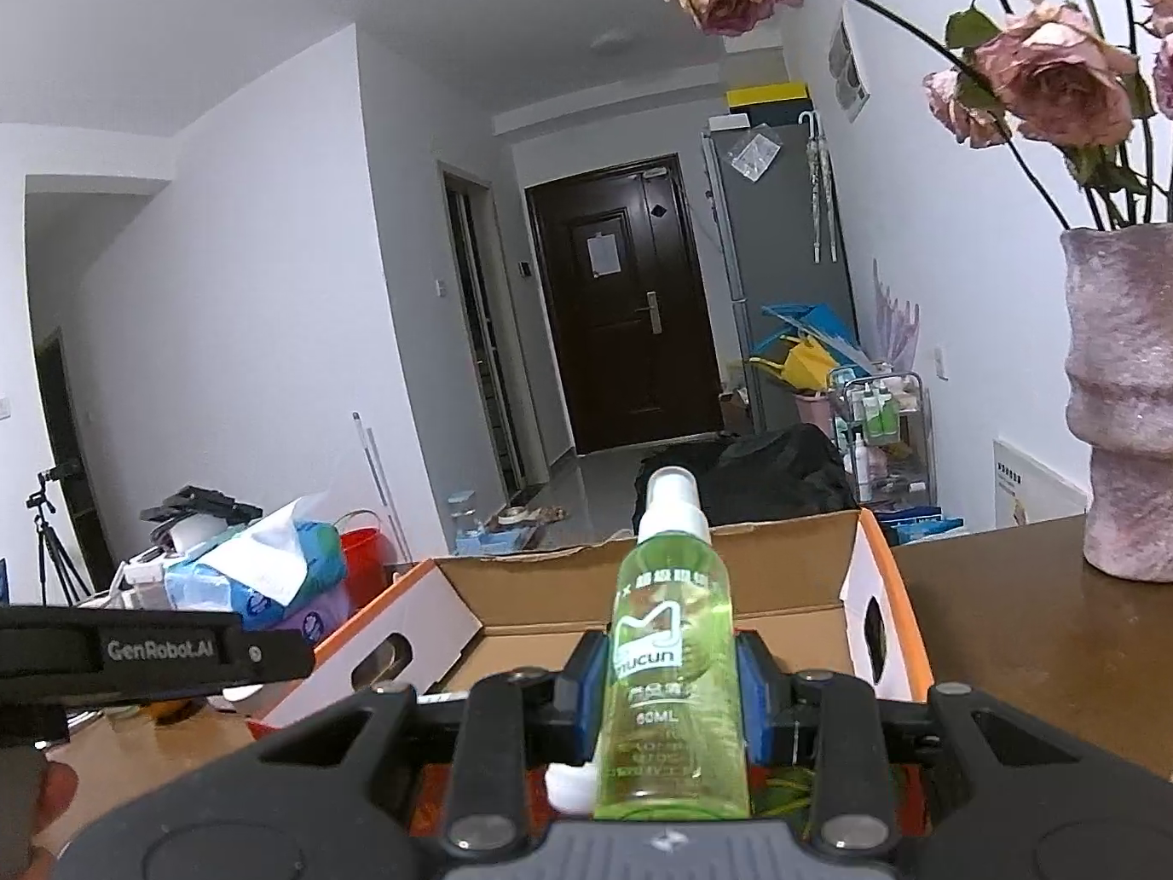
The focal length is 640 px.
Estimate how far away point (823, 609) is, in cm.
43.9
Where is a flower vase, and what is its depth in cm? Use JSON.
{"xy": [1151, 402], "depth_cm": 31.7}
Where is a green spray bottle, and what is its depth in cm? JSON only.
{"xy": [675, 673], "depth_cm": 12.4}
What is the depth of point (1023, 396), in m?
1.16
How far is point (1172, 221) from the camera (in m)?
0.27
